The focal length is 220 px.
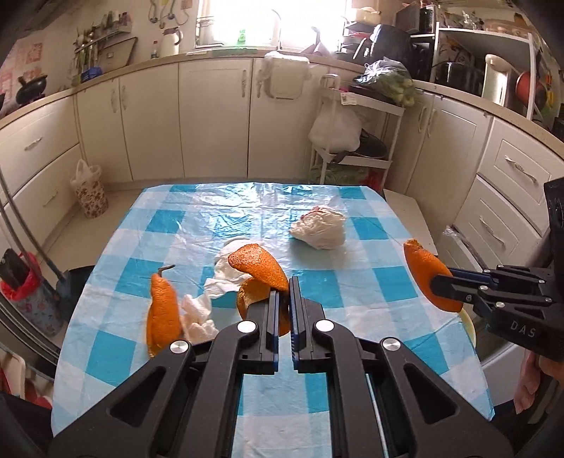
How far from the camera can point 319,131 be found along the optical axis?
0.868m

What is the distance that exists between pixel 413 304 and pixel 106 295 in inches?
15.08

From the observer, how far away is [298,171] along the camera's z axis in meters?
1.172

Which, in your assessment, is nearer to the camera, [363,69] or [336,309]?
[336,309]

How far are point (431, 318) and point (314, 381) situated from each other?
0.556ft

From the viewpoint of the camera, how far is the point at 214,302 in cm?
21.8

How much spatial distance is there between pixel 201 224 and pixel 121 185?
123.2 centimetres

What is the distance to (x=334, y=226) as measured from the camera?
0.284 metres

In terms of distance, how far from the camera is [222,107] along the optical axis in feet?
3.033

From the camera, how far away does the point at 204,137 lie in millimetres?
1014

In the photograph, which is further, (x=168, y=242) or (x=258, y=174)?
(x=258, y=174)

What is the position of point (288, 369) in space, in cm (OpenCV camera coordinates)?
(0.7, 12.8, 16.9)

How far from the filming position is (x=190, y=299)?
190mm

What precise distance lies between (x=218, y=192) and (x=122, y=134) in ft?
3.444

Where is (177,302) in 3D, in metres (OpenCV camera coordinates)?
(-0.103, 0.073, 0.191)

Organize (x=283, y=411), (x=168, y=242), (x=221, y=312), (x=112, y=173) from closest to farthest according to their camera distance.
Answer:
(x=283, y=411), (x=221, y=312), (x=168, y=242), (x=112, y=173)

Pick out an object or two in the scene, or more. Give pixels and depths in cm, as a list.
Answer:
- tabletop (370,282): 25.7 cm
- curled peel (259,271): 10.7 cm

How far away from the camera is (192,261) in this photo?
258 millimetres
